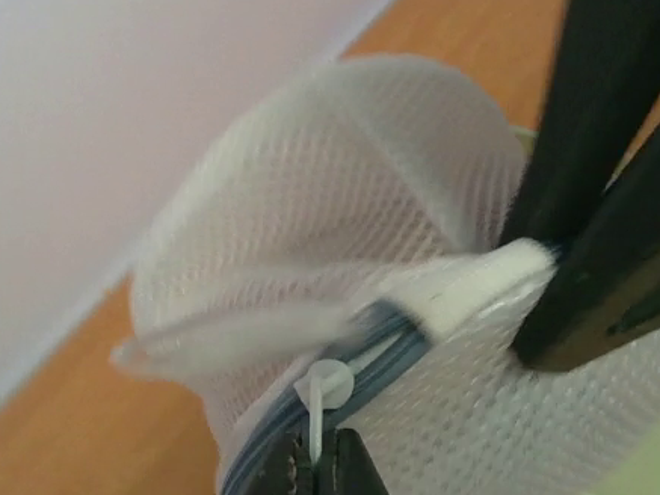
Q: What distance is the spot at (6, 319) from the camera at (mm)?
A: 587
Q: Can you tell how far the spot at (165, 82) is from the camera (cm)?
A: 63.7
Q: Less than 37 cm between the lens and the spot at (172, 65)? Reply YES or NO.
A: NO.
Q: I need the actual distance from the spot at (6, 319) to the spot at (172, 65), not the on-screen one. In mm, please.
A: 317
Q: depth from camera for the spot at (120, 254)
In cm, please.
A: 66.0
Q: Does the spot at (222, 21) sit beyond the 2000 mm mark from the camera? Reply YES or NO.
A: NO.
